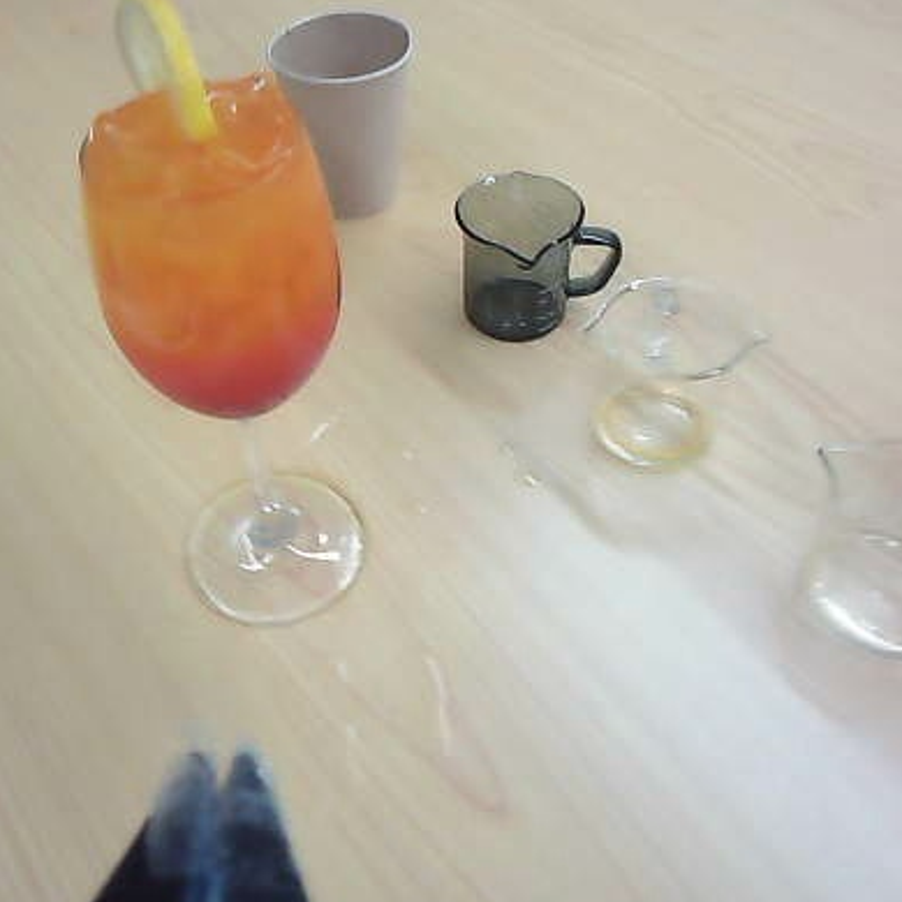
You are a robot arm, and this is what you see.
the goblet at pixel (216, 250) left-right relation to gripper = left
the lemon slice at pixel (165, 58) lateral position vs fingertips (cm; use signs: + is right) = -4.1
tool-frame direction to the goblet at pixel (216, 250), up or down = down
